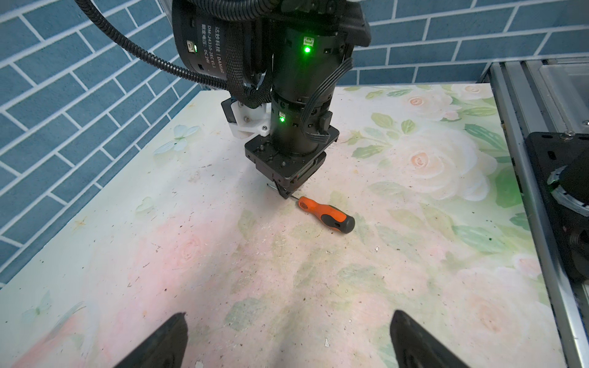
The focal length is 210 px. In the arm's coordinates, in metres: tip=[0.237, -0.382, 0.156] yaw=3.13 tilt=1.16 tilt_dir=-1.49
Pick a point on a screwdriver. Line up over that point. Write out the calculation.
Screwdriver: pixel (334, 219)
Spot straight below the gripper: (315, 350)
Offset right in the picture ≈ 0.038 m
Offset up in the picture ≈ 0.124 m
Picture right, in the arm's axes = (cos(yaw), sin(yaw)) = (cos(3.13), sin(3.13)) = (-1.000, 0.012)
Picture up, in the arm's axes = (-sin(yaw), cos(yaw)) = (-0.012, -1.000)
Move = offset right × picture right + offset up × picture up = 0.038 × (-1.000, 0.012) + 0.124 × (-0.012, -1.000) = (-0.039, -0.124) m
Goal = tip + move = (0.237, -0.382) + (-0.039, -0.124) = (0.198, -0.506) m
Distance to move = √((-0.039)² + (-0.124)²) = 0.130 m
Lined up already (within 0.02 m)? 0.130 ≥ 0.02, so no
